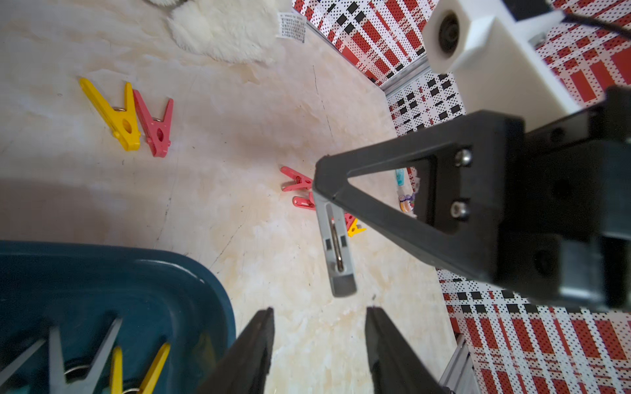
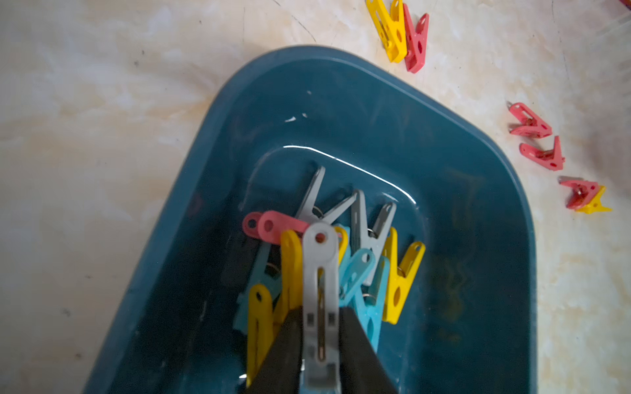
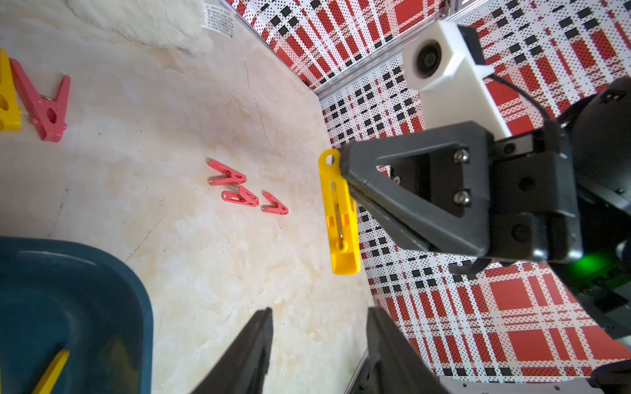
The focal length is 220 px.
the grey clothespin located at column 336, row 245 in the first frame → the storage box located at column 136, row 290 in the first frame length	15 centimetres.
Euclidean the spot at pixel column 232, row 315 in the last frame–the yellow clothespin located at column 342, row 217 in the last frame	22 centimetres.
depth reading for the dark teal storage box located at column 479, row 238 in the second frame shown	14 centimetres.
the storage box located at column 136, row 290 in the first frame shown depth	15 centimetres.
